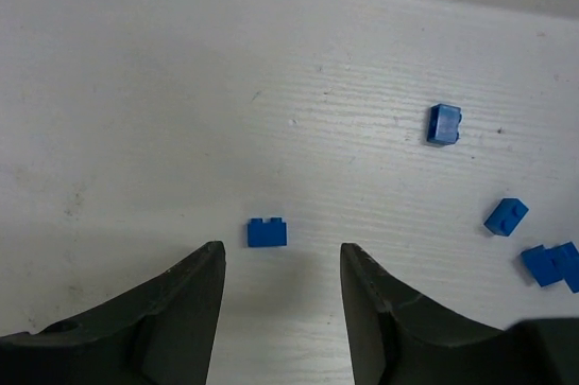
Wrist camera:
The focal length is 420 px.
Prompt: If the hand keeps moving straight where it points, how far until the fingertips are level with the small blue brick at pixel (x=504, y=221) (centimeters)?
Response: 2.5

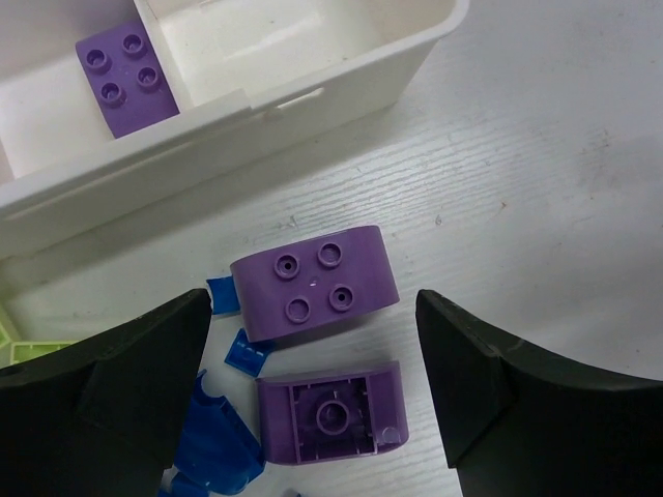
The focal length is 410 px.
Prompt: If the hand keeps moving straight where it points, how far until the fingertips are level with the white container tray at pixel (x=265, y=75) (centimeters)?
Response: 10.7

